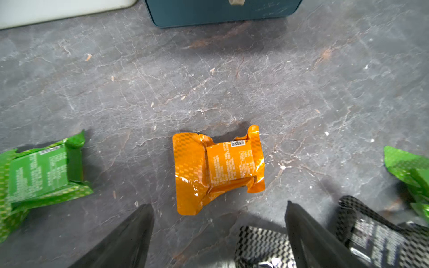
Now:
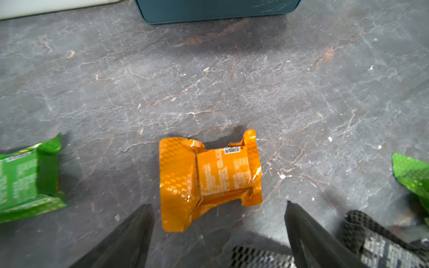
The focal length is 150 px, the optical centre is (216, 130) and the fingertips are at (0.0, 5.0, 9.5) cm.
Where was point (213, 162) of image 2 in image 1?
[221, 154]
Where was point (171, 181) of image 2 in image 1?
[185, 171]
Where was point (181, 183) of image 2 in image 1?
[193, 172]
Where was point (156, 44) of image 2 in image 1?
[165, 46]
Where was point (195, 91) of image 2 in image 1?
[203, 90]
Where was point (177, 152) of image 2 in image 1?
[189, 145]
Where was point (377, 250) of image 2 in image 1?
[367, 230]
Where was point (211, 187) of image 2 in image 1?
[220, 176]
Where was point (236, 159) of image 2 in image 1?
[242, 151]
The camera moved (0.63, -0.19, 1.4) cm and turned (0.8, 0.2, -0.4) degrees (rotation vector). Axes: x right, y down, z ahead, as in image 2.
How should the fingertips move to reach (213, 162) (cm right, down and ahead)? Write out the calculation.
Match in image 1: (221, 154)
Lens distortion: small
With the camera's turn undone = (221, 154) rotated by (-0.8, -0.2, 0.4) degrees = (220, 156)
Parallax in x = 220 − 213 = 7 px, too small to triangulate
Depth by eye ≈ 11.7 cm
Right of the camera = (x − centre x) × depth ÷ focal length = (213 − 216) × 11.7 ÷ 150 = -0.2 cm
Down from the camera = (y − centre y) × depth ÷ focal length = (162 − 130) × 11.7 ÷ 150 = 2.5 cm
Offset = (right, down, depth) − fingertips = (-0.2, 2.5, 11.7) − (0.0, 5.0, 9.5) = (-0.2, -2.5, 2.2) cm
Between the fingers? no
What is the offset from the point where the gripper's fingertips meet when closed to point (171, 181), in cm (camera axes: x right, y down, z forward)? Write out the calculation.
Match in image 1: (185, 171)
Lens distortion: small
With the camera's turn undone = (185, 171) rotated by (-0.8, -0.2, 0.4) degrees = (184, 173)
Parallax in x = 184 − 171 = 13 px
Pixels from centre = 184 − 216 = -32 px
Depth = (focal length × move right − pixels from centre × move ahead) ÷ parallax = (150 × 0.63 − (-32) × 1.4) ÷ 13 = (94.5 − (-44.8)) ÷ 13 = 139.3 ÷ 13 = 10.7 cm
Right of the camera = (x − centre x) × depth ÷ focal length = (171 − 216) × 10.7 ÷ 150 = -3.2 cm
Down from the camera = (y − centre y) × depth ÷ focal length = (181 − 130) × 10.7 ÷ 150 = 3.6 cm
Offset = (right, down, depth) − fingertips = (-3.2, 3.6, 10.7) − (0.0, 5.0, 9.5) = (-3.2, -1.4, 1.2) cm
Between the fingers? no
